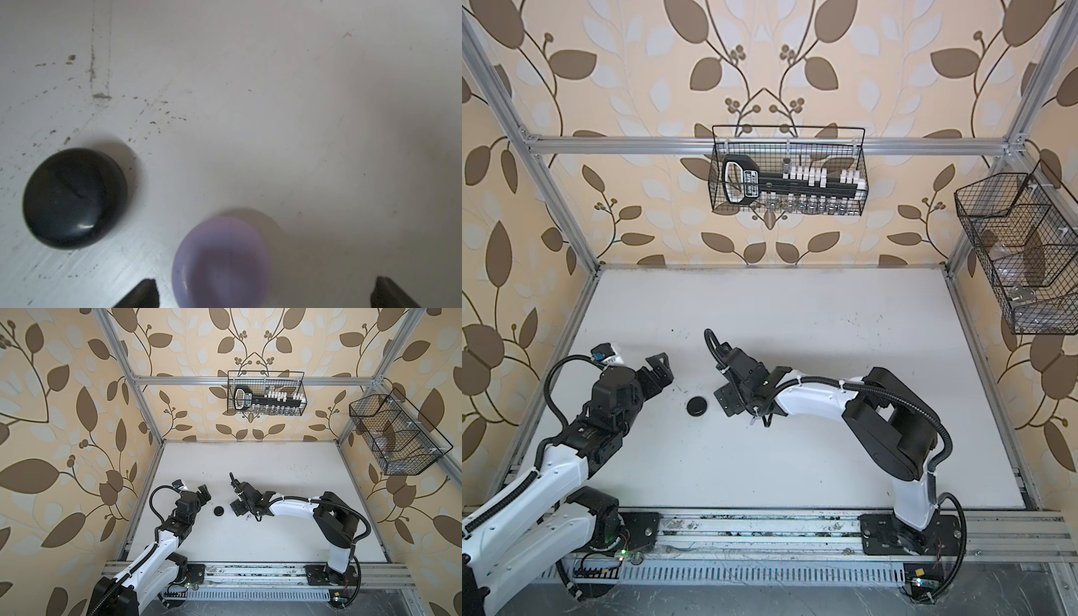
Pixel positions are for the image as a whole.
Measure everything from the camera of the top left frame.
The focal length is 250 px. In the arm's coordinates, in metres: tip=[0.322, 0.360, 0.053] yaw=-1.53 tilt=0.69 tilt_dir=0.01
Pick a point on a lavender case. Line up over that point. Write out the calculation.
Lavender case: at (220, 273)
Where the gripper would land: (260, 275)
Error right in the picture ≈ -0.019 m
Error up in the picture ≈ 0.001 m
Picture right, in the arm's axes = (cos(yaw), sin(yaw)) = (cos(-1.53), sin(-1.53)) = (0.041, -0.999)
Picture up, in the arm's axes = (-sin(yaw), cos(yaw)) = (0.999, 0.041)
Move = error right × picture right + error up × picture up = -0.019 × (0.041, -0.999) + 0.001 × (0.999, 0.041) = (0.000, 0.019) m
Goal = tip + move = (0.322, 0.360) + (0.000, 0.019) = (0.322, 0.379) m
Distance to move = √(0.000² + 0.019²) = 0.019 m
Already lined up (within 0.02 m)? 0.019 < 0.02, so yes
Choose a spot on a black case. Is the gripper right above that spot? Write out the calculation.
Black case: at (75, 197)
Where the gripper would land: (260, 275)
Error right in the picture ≈ -0.093 m
Error up in the picture ≈ 0.035 m
Picture right, in the arm's axes = (cos(yaw), sin(yaw)) = (cos(-1.53), sin(-1.53)) = (0.041, -0.999)
Picture up, in the arm's axes = (-sin(yaw), cos(yaw)) = (0.999, 0.041)
Move = error right × picture right + error up × picture up = -0.093 × (0.041, -0.999) + 0.035 × (0.999, 0.041) = (0.031, 0.094) m
Goal = tip + move = (0.322, 0.360) + (0.031, 0.094) = (0.353, 0.454) m
Distance to move = √(0.031² + 0.094²) = 0.099 m
Lined up (within 0.02 m)? 0.099 ≥ 0.02, so no
